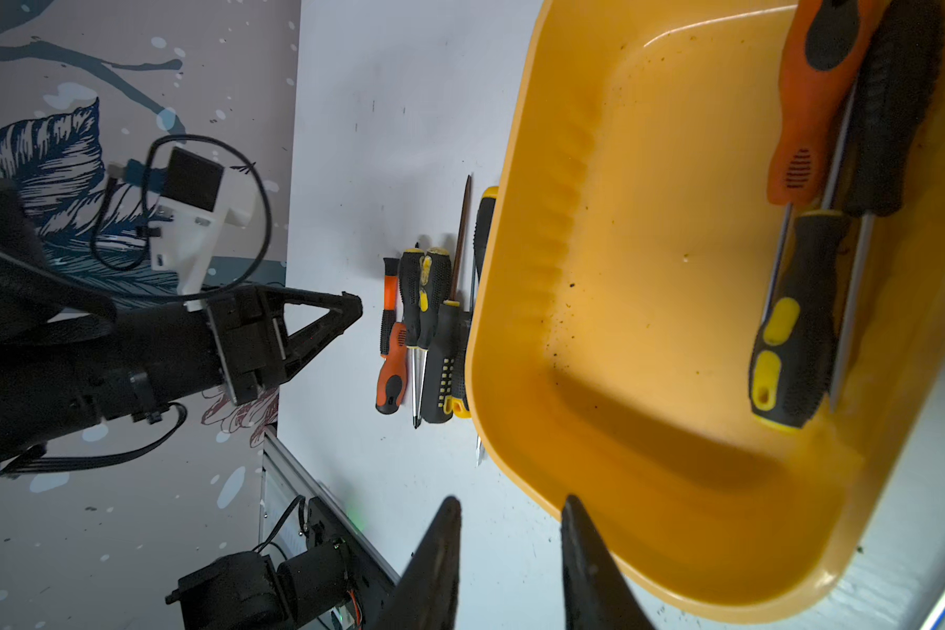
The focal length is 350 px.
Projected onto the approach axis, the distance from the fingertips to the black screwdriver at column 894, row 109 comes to 8.1 cm.
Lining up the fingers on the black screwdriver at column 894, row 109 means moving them 13.8 cm right and 9.2 cm up.
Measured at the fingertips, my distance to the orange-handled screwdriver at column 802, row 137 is 17.5 cm.
